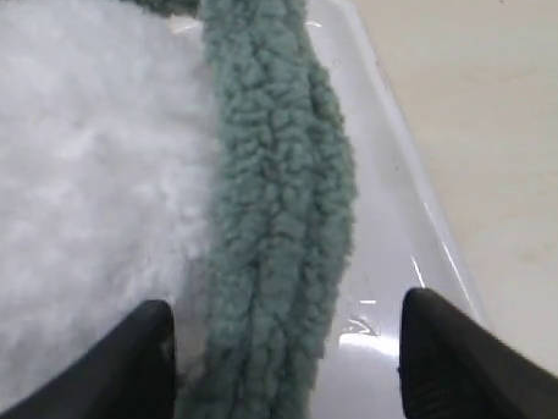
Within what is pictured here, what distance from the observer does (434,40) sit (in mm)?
316

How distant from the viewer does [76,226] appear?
0.119 m

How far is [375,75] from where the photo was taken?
12.19 inches

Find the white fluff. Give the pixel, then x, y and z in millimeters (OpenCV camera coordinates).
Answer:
(45, 186), at (-46, -5, 119)

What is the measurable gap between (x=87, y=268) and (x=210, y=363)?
1.23 inches

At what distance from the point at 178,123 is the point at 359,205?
0.595ft

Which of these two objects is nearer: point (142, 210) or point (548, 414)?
point (548, 414)

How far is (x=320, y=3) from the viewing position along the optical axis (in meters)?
0.323

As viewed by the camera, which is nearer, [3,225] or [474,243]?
[3,225]

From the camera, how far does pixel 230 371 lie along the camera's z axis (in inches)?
4.77

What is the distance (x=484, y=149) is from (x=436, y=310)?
0.692 ft

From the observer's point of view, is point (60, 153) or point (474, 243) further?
point (474, 243)

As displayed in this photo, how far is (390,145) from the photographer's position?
0.301 m

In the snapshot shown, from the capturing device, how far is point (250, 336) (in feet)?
0.393

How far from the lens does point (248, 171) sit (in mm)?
119

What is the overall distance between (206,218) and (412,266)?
0.180 meters

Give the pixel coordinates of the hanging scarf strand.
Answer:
(270, 247)

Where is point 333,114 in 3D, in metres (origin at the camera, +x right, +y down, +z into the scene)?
(0.012, -0.020, 0.128)

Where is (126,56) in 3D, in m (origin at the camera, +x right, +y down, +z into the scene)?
(-0.031, -0.031, 0.123)
